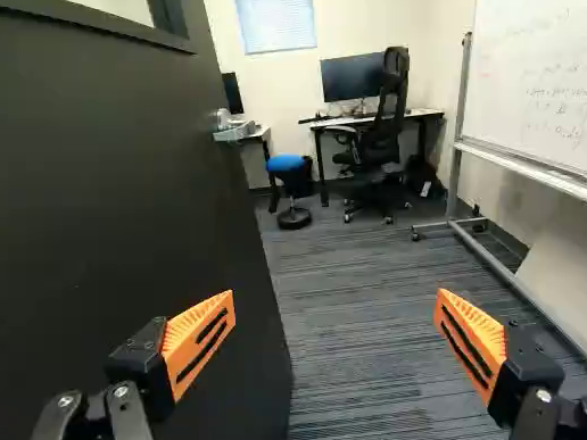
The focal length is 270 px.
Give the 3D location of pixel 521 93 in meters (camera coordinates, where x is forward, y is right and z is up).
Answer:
(1.069, 0.967, 0.540)

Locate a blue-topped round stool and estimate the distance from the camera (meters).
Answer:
(287, 164), 2.201 meters

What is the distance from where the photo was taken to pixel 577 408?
0.084 m

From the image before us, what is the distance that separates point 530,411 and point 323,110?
123.05 inches

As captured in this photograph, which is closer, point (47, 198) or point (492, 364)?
point (492, 364)

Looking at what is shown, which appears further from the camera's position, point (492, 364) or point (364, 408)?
point (364, 408)

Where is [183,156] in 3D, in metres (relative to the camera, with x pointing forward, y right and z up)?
(0.485, -0.180, 0.104)

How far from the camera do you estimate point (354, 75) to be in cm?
254.6

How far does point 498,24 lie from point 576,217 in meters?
0.945

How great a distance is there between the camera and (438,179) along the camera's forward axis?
2.620 meters

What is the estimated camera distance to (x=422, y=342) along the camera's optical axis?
3.735 feet

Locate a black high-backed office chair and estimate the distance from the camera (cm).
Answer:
(387,113), 200.6 cm

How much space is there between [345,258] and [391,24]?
2.315 meters

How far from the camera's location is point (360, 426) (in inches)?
35.00

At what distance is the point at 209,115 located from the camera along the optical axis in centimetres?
60.9

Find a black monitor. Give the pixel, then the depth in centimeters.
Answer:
(349, 80), 256.5 centimeters

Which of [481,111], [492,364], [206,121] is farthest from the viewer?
[481,111]

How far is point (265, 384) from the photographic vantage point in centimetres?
72.9

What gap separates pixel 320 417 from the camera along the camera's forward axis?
0.948 meters

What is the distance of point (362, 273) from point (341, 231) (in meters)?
0.627
